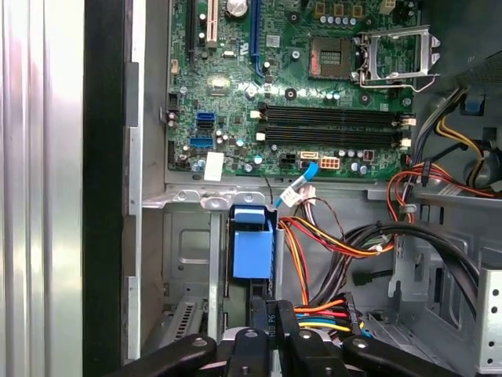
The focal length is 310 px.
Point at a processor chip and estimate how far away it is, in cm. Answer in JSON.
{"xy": [330, 53], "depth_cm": 31.3}
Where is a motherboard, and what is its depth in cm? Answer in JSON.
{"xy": [267, 93], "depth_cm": 31.1}
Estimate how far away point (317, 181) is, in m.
0.330
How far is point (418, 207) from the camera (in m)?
0.327
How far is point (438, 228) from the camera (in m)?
0.272
